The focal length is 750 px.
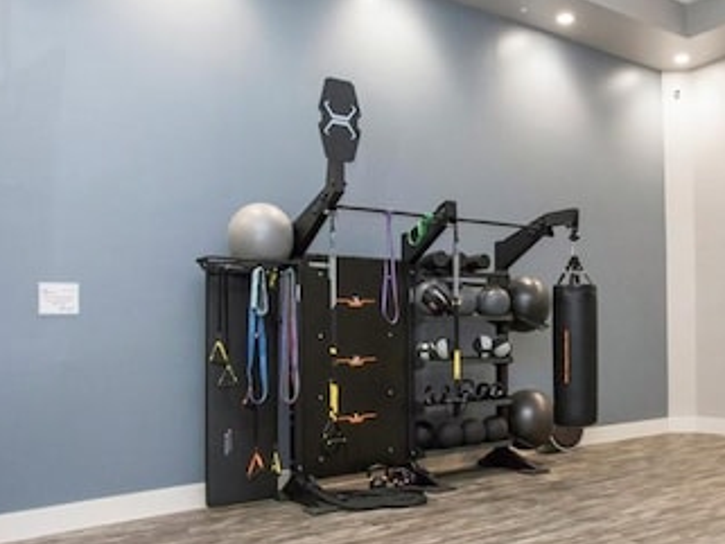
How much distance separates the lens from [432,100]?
620 centimetres

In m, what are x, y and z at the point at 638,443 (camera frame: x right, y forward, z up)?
(2.60, 6.73, -1.63)

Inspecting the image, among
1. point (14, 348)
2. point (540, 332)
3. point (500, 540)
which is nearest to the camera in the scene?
point (500, 540)

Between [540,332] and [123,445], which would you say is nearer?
[123,445]

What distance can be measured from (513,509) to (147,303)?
2.61 m

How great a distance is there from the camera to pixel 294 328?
16.4 ft

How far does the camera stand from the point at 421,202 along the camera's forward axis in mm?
6090

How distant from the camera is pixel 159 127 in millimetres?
5114

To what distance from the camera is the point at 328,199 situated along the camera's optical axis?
4505mm

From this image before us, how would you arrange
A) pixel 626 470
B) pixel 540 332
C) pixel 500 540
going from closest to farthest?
pixel 500 540 → pixel 626 470 → pixel 540 332

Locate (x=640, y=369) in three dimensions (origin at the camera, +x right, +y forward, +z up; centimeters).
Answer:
(279, 717, -98)

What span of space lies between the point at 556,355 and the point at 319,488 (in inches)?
71.5

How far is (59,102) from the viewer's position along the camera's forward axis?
4.85 meters

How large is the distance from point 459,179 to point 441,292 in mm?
1305

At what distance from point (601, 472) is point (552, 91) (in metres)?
3.56

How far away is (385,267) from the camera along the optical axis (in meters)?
5.35

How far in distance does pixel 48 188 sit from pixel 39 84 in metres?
0.61

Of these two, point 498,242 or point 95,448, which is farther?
point 498,242

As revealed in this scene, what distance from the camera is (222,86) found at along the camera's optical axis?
534cm

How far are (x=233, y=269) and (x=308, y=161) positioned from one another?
3.61 ft

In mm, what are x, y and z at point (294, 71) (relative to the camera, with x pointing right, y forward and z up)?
(-456, 5637, 1450)

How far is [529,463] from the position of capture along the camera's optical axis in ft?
18.9

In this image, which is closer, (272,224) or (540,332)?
(272,224)
